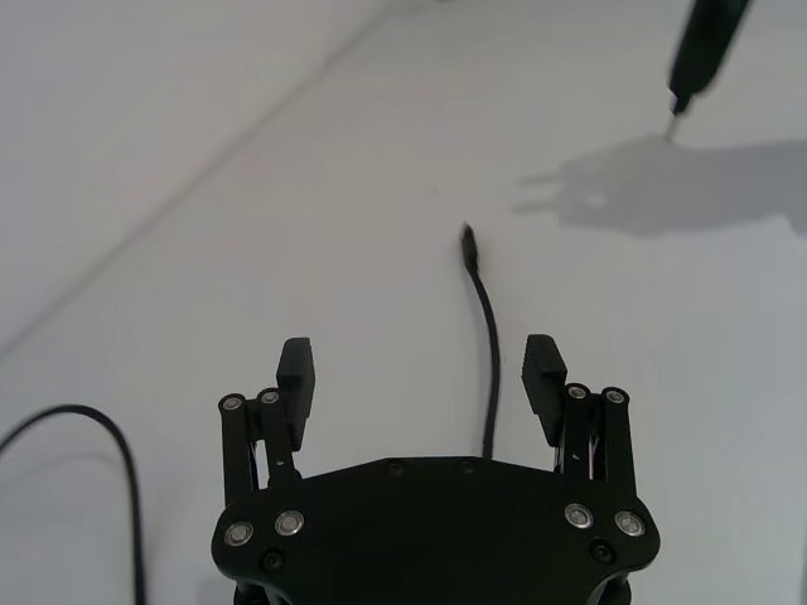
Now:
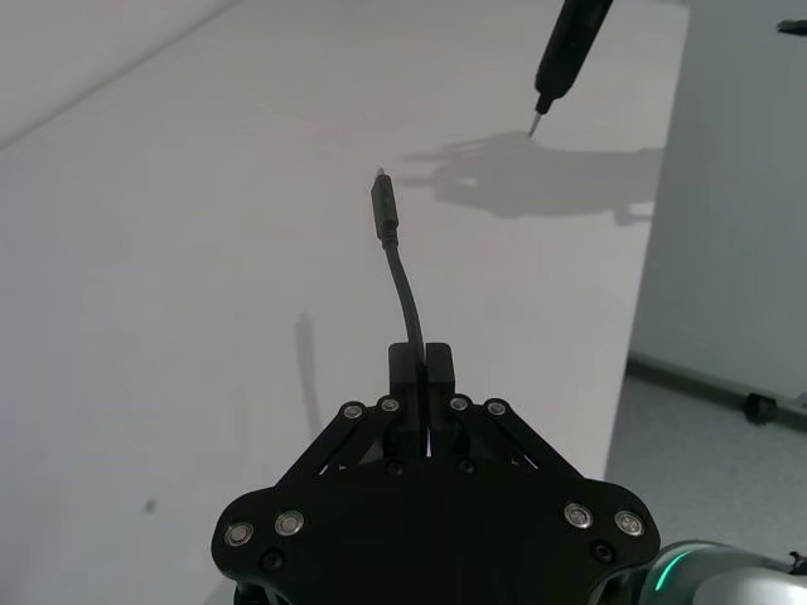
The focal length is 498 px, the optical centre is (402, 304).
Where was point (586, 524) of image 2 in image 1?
on the gripper
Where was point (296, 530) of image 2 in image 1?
on the gripper
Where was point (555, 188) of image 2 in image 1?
[701, 196]
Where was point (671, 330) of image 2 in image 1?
out of view
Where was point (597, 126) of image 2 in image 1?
[749, 113]
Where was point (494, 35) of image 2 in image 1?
[610, 30]
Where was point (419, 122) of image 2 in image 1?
[532, 140]
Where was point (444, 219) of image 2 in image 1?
[568, 247]
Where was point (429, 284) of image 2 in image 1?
[556, 323]
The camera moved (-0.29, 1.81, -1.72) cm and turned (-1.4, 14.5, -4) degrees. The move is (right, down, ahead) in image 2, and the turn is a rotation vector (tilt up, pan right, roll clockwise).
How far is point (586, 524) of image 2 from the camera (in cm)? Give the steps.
Match in image 1: it moves with the camera, so can't triangulate
Depth ≈ 9.7 cm
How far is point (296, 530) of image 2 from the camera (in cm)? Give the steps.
Match in image 1: it moves with the camera, so can't triangulate
Depth ≈ 9.7 cm
